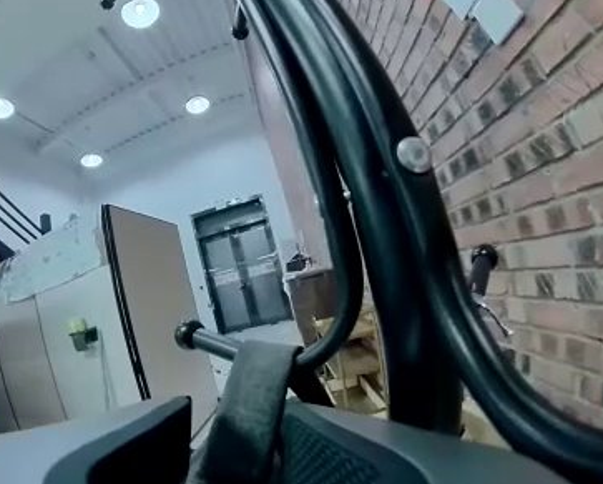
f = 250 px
3D dist the strap located at (251, 406) to point (90, 331)	5.4 feet
point (261, 218) depth from viewpoint	18.1 feet
